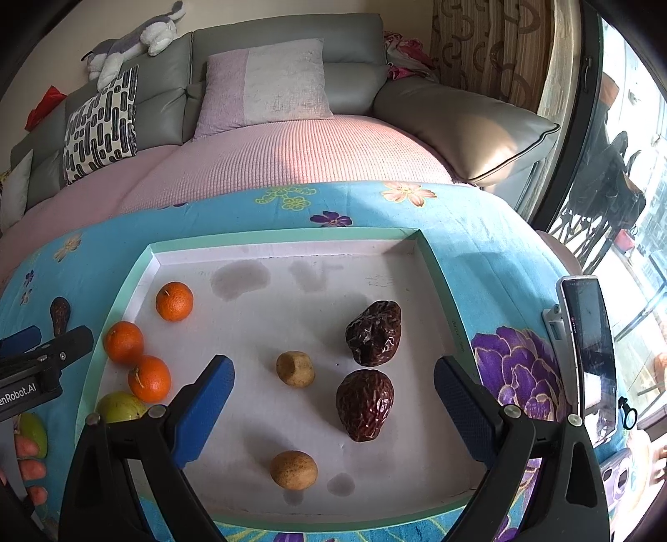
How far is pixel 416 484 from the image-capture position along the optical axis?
0.121 meters

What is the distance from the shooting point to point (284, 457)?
120mm

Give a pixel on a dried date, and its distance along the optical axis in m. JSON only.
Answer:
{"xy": [365, 405], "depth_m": 0.131}

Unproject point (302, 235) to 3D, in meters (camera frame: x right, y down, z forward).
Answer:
(-0.028, -0.049, 0.239)

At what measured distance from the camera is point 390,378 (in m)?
0.172

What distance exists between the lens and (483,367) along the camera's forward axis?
0.560 feet

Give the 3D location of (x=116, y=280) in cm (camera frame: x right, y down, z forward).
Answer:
(-26.6, -0.8, 23.3)

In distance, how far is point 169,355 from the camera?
177mm

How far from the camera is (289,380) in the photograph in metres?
0.153

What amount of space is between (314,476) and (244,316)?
0.137 metres

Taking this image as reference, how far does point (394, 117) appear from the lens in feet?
2.059

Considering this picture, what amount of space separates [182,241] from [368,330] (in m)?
0.207

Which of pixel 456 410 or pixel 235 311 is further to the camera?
pixel 235 311

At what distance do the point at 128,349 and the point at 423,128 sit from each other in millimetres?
694

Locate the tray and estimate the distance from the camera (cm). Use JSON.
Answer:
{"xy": [434, 267], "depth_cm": 21.1}

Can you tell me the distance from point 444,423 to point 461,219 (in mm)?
262

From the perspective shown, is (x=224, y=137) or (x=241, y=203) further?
(x=224, y=137)

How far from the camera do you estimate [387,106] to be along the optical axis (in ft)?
2.167
